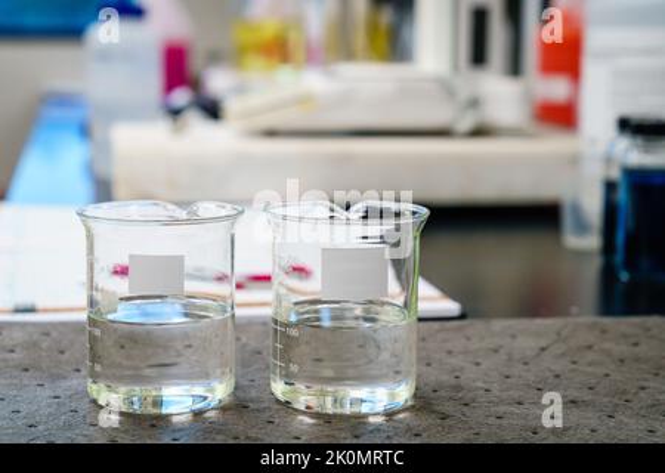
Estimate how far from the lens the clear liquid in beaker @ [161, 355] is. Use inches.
32.5 inches
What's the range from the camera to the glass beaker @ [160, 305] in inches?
33.4 inches
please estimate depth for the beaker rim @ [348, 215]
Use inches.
33.4 inches
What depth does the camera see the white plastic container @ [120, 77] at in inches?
75.0 inches
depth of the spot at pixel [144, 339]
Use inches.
32.6 inches
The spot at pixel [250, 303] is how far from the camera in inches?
41.9 inches
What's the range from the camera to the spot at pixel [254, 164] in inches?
57.8 inches
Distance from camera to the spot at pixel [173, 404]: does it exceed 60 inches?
nope
